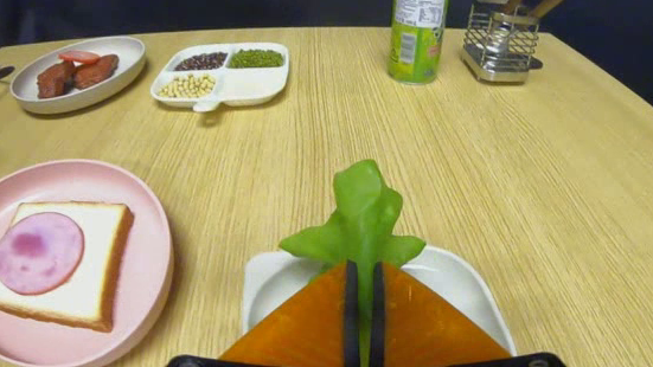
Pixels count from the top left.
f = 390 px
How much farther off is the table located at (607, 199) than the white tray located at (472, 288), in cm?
About 6.5 centimetres.
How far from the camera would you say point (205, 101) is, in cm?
About 38.9 centimetres.
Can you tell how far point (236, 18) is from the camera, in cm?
About 68.6 centimetres.
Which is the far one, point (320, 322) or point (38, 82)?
Point (38, 82).
